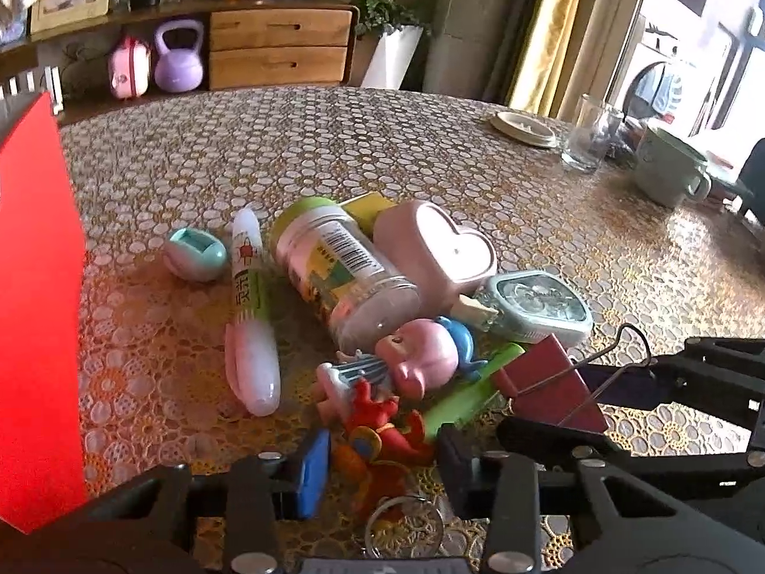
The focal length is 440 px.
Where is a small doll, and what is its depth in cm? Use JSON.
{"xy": [424, 353], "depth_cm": 17.2}
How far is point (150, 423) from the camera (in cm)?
16.4
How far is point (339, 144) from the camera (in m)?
0.36
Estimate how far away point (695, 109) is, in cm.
177.9
